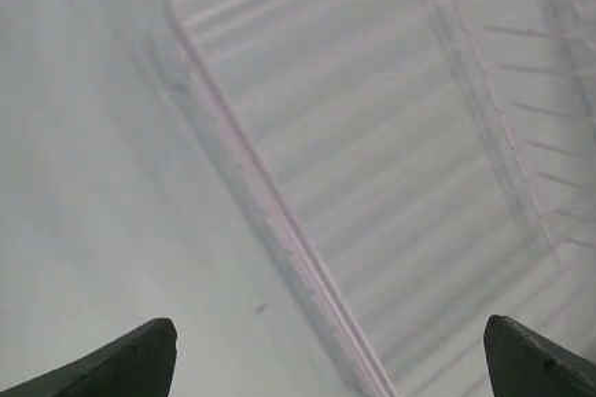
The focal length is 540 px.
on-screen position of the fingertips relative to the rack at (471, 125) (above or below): Below.
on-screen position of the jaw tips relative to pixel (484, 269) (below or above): Below.
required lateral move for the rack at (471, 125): Right.
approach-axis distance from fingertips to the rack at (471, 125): 250 millimetres.
